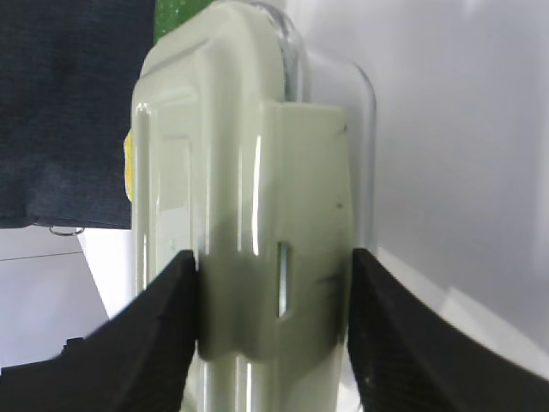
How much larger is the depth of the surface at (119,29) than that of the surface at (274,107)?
9.3 in
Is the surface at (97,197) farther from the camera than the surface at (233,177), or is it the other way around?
the surface at (97,197)
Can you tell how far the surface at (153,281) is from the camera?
4.0 in
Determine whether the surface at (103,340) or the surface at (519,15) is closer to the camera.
the surface at (103,340)
